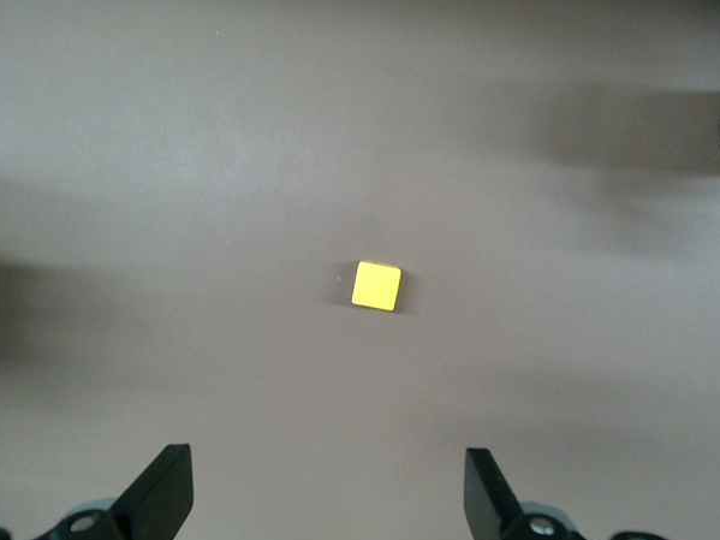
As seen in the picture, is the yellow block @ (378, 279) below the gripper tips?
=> No.
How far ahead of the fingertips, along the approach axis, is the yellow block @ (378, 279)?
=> Around 0.380 meters forward.
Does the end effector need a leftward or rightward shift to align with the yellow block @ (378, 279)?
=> My answer: right.
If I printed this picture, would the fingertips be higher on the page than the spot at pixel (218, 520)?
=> Yes.
